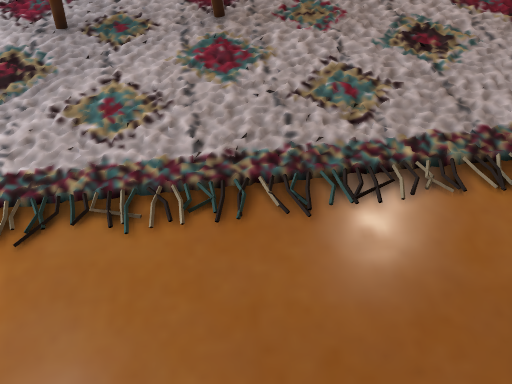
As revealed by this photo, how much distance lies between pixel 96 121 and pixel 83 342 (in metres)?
0.33

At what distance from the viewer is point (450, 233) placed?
1.640 ft

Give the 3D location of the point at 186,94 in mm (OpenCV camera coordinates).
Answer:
(-109, -153, 676)

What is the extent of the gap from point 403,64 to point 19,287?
643mm

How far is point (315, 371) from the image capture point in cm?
40.1

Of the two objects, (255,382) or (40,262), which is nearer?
(255,382)

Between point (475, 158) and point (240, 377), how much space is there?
0.41m

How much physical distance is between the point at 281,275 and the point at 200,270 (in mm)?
90

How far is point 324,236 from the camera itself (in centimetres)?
50.1

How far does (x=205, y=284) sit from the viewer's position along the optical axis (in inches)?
18.25

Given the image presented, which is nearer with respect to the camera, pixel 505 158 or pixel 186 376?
pixel 186 376

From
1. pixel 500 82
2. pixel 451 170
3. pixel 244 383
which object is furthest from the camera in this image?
pixel 500 82

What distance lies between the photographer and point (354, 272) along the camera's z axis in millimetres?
469

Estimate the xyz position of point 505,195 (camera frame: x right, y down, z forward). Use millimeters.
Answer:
(311, 4, 535)

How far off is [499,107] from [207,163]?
0.44 m

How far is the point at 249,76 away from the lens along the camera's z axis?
70.1 centimetres

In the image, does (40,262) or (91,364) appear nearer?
(91,364)

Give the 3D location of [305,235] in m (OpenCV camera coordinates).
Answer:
(0.058, 0.051, 0.503)

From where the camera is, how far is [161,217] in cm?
52.5

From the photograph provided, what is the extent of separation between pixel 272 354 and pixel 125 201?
0.871 feet

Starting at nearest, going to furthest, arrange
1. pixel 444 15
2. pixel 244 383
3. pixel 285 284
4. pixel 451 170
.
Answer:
pixel 244 383
pixel 285 284
pixel 451 170
pixel 444 15

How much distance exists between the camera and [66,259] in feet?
1.60

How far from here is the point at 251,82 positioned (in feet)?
2.25
